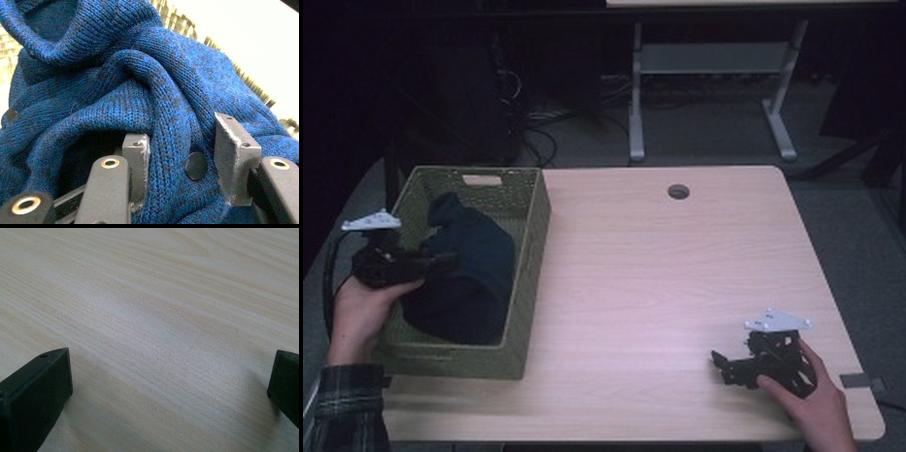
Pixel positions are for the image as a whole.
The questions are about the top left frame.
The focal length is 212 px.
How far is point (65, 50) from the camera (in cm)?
8.8
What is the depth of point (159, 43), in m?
0.091
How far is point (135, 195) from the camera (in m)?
0.076
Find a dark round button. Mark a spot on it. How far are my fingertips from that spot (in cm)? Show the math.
Where the fingertips would meet: at (181, 130), depth ≈ 11.4 cm
Dark round button: at (195, 165), depth ≈ 9.1 cm
Forward = object depth - fingertip depth = 9.1 - 11.4 = -2.3 cm
Right of the fingertips ≈ 0.4 cm
Down from the fingertips ≈ 1.4 cm
Distance = √(forward² + right² + down²) = √((-2.3)² + 0.4² + 1.4²) = 2.7 cm
